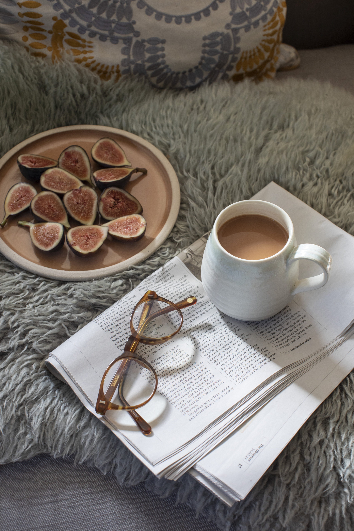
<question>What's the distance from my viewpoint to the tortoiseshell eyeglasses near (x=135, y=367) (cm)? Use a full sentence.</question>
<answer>The depth of the tortoiseshell eyeglasses near (x=135, y=367) is 48 cm.</answer>
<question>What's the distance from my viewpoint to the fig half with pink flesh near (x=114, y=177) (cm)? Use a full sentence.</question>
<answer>The depth of the fig half with pink flesh near (x=114, y=177) is 58 cm.</answer>
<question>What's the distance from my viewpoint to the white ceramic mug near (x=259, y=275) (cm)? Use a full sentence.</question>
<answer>The depth of the white ceramic mug near (x=259, y=275) is 43 cm.</answer>
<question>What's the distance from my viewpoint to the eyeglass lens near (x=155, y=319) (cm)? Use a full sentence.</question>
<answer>The depth of the eyeglass lens near (x=155, y=319) is 51 cm.</answer>
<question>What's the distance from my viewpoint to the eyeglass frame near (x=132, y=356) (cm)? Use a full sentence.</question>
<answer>The depth of the eyeglass frame near (x=132, y=356) is 47 cm.</answer>
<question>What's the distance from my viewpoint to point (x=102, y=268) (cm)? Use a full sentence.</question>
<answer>The depth of point (x=102, y=268) is 53 cm.</answer>
